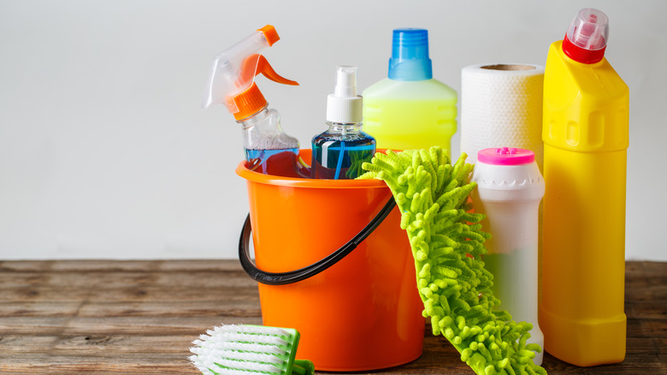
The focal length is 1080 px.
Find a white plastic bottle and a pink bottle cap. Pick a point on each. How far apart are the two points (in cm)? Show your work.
White plastic bottle: pixel (511, 229), depth ≈ 97.1 cm
Pink bottle cap: pixel (505, 156), depth ≈ 95.6 cm
Gap across the image ≈ 6.6 cm
Depth gap = 97.1 − 95.6 = 1.5 cm
Straight-line distance = √(gap across the image² + depth gap²) = √(6.6² + 1.5²) = 6.8 cm
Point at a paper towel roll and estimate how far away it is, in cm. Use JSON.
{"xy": [502, 108], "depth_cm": 105.4}
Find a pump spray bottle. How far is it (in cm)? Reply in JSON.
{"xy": [255, 105], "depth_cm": 101.0}
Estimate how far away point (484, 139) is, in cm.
107.1
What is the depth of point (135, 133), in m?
1.405
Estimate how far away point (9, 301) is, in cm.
122.5
